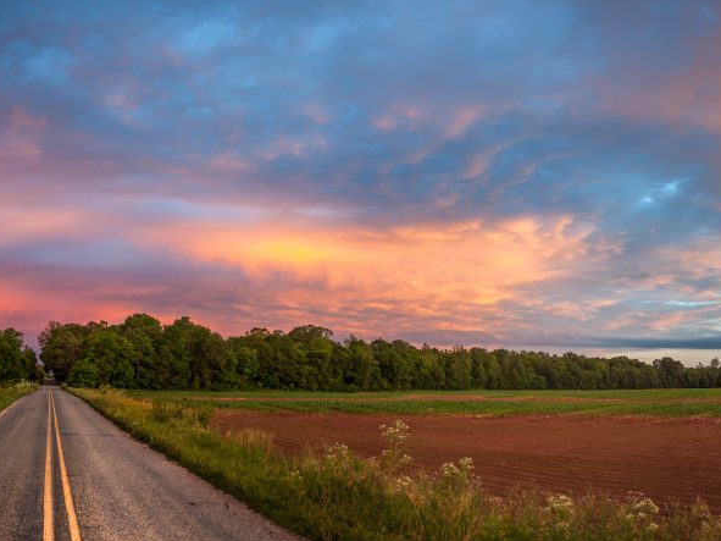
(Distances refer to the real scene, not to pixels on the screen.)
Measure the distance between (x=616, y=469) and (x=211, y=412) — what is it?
66.5 ft

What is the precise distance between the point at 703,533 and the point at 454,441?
31.9m

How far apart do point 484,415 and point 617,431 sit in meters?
22.7

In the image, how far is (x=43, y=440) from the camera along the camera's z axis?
77.5 feet

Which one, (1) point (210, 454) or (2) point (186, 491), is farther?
(1) point (210, 454)

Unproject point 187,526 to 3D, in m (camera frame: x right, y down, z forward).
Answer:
(-2.96, 4.34, 9.66)

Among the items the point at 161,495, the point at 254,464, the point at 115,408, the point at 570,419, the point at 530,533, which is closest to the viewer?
the point at 530,533

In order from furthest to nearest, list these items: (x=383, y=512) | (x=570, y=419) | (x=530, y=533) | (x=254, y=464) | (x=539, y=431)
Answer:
(x=570, y=419), (x=539, y=431), (x=254, y=464), (x=383, y=512), (x=530, y=533)

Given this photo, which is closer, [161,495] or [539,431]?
[161,495]

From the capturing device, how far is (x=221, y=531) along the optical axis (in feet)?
30.7

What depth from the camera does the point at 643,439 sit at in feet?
151

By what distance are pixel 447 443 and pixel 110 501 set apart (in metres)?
28.0

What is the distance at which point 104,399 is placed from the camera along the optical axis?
172 feet

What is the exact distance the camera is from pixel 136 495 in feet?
40.7

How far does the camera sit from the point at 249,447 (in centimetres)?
1825

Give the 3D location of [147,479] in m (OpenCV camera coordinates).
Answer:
(-5.51, 5.36, 14.51)

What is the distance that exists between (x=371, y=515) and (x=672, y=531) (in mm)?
4395

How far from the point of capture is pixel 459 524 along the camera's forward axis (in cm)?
840

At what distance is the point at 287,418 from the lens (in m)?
56.7

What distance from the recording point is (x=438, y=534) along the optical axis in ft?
27.4

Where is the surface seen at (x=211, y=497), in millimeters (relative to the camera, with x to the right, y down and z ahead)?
(-3253, 4906, 12337)

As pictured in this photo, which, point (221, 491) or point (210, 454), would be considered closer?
point (221, 491)

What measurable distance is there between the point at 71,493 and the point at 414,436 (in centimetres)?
3214
